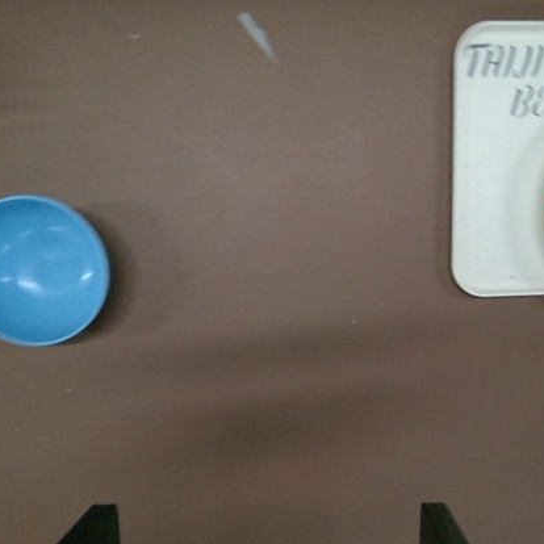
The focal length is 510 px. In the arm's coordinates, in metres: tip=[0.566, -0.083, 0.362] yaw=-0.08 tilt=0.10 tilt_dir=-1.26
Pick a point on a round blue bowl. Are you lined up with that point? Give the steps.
Round blue bowl: pixel (29, 259)
Spot straight below the gripper: (279, 317)
Error right in the image ~ -0.238 m
Error up in the image ~ 0.066 m
Image right, in the arm's axes = (cos(yaw), sin(yaw)) = (cos(-0.08), sin(-0.08)) = (0.997, -0.080)
Image up, in the arm's axes = (-sin(yaw), cos(yaw)) = (0.080, 0.997)
Move = error right * image right + error up * image up = -0.238 * (0.997, -0.080) + 0.066 * (0.080, 0.997) = (-0.232, 0.085) m
Goal = tip + move = (0.566, -0.083) + (-0.232, 0.085) = (0.334, 0.002) m
Length of the move = sqrt((-0.232)**2 + 0.085**2) = 0.247 m
Lined up (within 0.02 m)? 0.247 >= 0.02, so no
